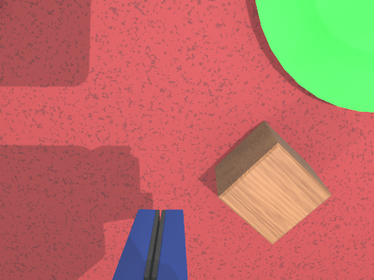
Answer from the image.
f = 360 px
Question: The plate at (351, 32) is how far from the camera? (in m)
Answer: 0.212 m

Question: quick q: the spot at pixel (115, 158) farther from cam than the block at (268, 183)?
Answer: yep

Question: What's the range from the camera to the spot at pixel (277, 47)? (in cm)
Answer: 20.5 cm

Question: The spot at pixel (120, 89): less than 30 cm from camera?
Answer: yep

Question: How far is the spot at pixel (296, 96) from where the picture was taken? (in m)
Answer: 0.229 m

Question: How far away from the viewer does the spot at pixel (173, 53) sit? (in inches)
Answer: 8.8 in

